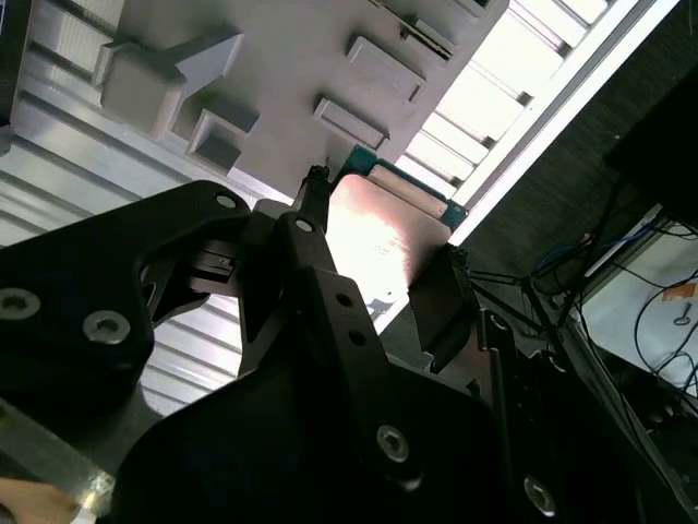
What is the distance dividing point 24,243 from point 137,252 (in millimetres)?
17

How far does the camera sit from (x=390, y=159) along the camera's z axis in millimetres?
342

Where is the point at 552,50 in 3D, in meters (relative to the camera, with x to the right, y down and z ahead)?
(0.145, -0.147, 0.302)

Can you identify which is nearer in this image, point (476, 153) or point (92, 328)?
point (92, 328)

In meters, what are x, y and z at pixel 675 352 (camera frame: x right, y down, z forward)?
(1.096, 0.307, 1.426)

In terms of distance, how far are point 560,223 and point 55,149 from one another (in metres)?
1.324

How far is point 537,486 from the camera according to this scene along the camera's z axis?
0.068 meters

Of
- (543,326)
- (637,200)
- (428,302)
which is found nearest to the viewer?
(428,302)

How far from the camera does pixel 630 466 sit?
8.4 cm

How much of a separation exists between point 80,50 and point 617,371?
1836mm

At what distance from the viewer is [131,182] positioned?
36.6cm

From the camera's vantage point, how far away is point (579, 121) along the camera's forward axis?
45.25 inches

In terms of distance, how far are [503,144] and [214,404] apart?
1.082 ft

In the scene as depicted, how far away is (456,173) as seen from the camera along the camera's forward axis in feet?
1.164

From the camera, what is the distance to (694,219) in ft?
3.107

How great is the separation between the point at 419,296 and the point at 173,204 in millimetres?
87

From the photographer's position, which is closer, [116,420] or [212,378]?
[116,420]

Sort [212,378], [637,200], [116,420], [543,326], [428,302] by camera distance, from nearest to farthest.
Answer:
[116,420], [428,302], [212,378], [543,326], [637,200]

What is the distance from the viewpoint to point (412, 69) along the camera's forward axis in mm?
303

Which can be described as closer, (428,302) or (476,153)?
(428,302)

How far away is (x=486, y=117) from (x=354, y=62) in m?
0.110

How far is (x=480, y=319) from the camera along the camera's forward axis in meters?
0.117

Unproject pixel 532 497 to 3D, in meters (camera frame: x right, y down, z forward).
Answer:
(0.028, 0.036, 0.065)
